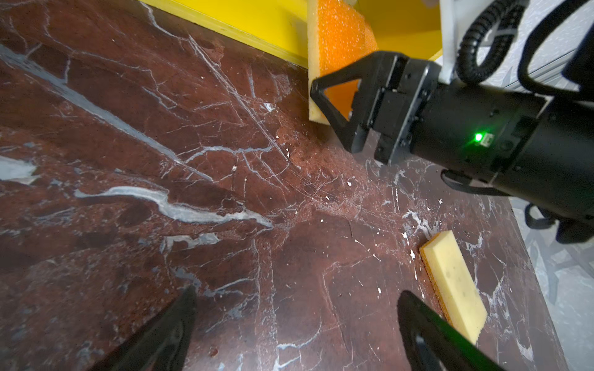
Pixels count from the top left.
Query: Calling sorted(objects, key=lambda o: o.y) on pixel coordinates with y pointing down, which is first, the pale yellow sponge @ (456,291) or the skewed orange-topped sponge @ (341,40)?
Result: the skewed orange-topped sponge
Query: If the gripper were lined up over the pale yellow sponge @ (456,291) but meant to reach the skewed orange-topped sponge @ (341,40), which way should it shift in the image, right or left?
Result: left
Query: Which would survive longer if the image were gradually cropped from the right: the skewed orange-topped sponge @ (341,40) or the pale yellow sponge @ (456,291)?
Result: the skewed orange-topped sponge
